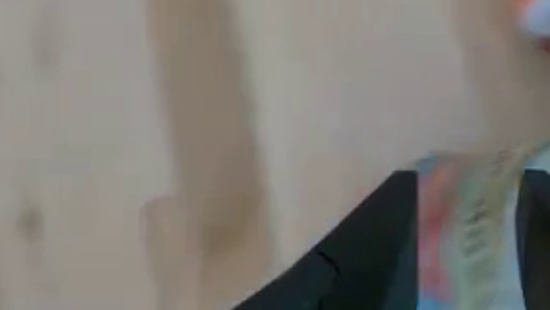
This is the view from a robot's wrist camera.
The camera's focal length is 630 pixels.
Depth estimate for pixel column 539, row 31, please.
Its depth is about 251mm.
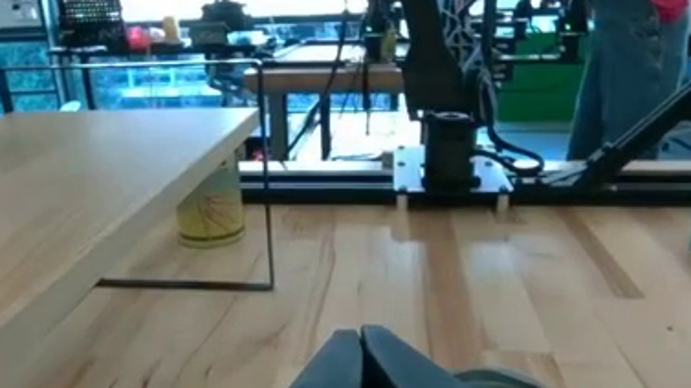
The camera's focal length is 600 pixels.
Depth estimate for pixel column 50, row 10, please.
Its depth is about 3621mm.
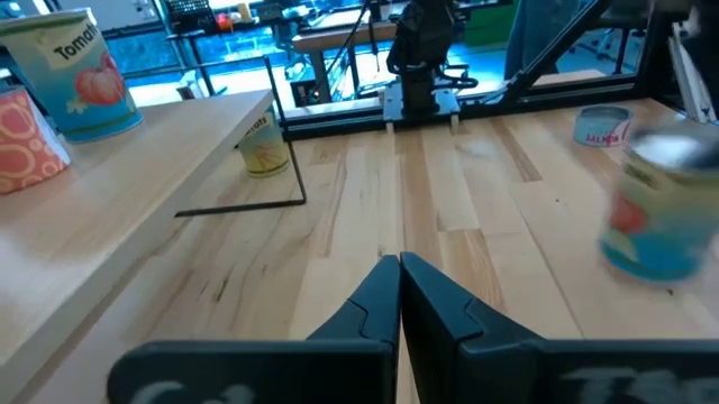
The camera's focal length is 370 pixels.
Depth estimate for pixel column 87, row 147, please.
Its depth is about 307mm.
